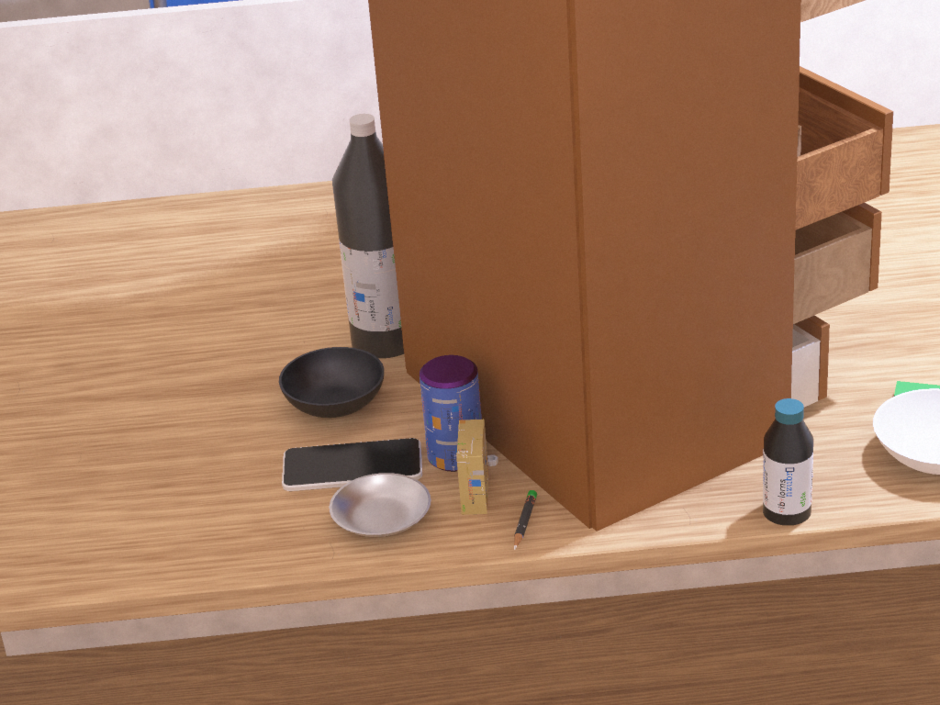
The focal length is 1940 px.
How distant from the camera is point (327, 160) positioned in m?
2.84

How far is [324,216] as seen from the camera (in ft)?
9.09

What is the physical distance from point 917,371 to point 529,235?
1.953ft

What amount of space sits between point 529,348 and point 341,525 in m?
0.28

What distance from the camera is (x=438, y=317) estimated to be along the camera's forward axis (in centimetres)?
227.2

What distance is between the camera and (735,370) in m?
2.12

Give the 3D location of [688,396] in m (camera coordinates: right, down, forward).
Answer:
(0.237, 0.047, 2.102)

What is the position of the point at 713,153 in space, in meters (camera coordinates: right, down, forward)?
(0.247, -0.201, 1.965)

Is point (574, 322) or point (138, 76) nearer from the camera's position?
point (574, 322)

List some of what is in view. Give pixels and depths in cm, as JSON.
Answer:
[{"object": "can", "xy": [448, 405], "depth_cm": 217.3}, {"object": "bottle", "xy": [367, 242], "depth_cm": 235.2}]

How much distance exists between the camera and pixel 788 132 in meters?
2.01

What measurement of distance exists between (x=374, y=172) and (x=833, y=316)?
613 mm

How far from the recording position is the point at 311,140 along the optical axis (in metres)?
2.82

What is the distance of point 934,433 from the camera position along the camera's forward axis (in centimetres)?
221.9

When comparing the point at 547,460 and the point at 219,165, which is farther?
the point at 219,165

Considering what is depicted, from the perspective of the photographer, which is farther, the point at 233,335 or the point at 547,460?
the point at 233,335

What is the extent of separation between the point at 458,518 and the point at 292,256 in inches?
25.74

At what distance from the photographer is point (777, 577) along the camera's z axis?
3327mm
